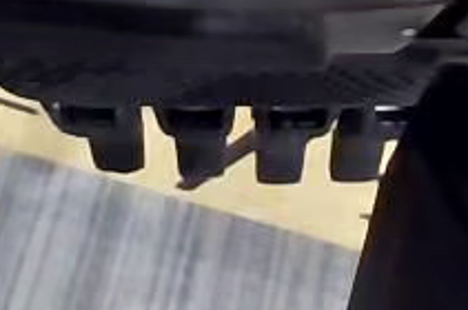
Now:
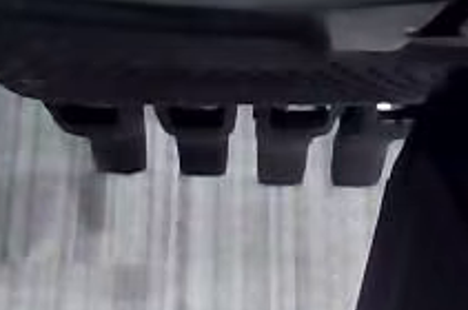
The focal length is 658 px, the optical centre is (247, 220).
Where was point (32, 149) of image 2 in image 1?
[54, 214]
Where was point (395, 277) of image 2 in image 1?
on the gripper
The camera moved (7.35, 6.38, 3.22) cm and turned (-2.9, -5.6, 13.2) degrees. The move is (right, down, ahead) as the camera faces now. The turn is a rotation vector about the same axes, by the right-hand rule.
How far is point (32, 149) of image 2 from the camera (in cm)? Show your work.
In image 1: (54, 214)
Lens distortion: small
With the camera's turn undone = (54, 214) rotated by (2.9, 5.6, -13.2) degrees = (121, 217)
Shift in x = 121 - 32 = 89 px
Pixels from centre = 121 - 247 = -126 px
Depth = (focal length * move right - pixels from centre * move ahead) / shift = (658 * 7.35 - (-126) * 3.22) / 89 = (4836.3 - (-405.72)) / 89 = 5242.02 / 89 = 58.9 cm
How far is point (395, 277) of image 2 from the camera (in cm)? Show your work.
In image 1: it moves with the camera, so can't triangulate
Depth ≈ 6.4 cm
